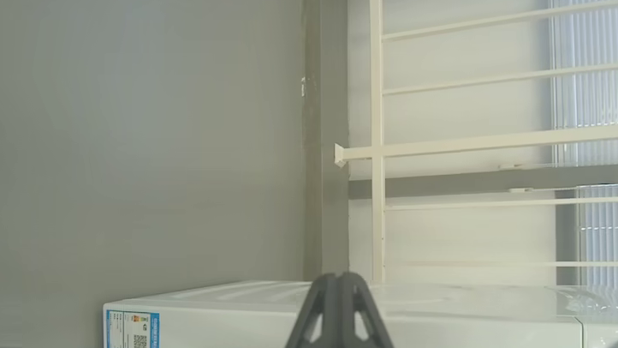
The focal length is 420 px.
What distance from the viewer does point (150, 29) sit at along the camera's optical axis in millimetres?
819

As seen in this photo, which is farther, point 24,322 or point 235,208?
point 235,208

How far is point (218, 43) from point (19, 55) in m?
0.458

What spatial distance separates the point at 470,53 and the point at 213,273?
98.9 centimetres

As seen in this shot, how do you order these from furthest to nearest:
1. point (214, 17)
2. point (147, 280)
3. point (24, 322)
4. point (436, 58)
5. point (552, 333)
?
point (436, 58) > point (214, 17) > point (147, 280) > point (24, 322) > point (552, 333)

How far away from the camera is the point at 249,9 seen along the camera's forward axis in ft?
3.671

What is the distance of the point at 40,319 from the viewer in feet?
1.914

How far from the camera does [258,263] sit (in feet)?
3.439

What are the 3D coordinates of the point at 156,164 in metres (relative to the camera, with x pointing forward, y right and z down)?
(0.792, -0.277, -0.016)

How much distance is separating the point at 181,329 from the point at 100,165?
0.974ft

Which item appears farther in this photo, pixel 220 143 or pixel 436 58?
pixel 436 58

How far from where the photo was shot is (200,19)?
3.101ft

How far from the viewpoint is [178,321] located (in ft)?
1.917

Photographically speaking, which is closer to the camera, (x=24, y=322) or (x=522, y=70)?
(x=24, y=322)

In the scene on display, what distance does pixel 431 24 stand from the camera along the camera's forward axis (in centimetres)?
133.4

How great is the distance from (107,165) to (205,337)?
0.331m

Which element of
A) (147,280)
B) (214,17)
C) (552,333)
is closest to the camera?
(552,333)

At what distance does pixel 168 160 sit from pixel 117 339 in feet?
1.089

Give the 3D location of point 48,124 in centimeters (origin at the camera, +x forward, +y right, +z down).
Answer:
(62.8, -36.9, -6.9)

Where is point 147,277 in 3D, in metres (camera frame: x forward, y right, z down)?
(0.748, -0.282, 0.183)

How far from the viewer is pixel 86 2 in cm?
70.3

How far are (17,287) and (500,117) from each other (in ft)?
3.973

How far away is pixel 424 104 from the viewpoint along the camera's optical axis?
1.328 meters
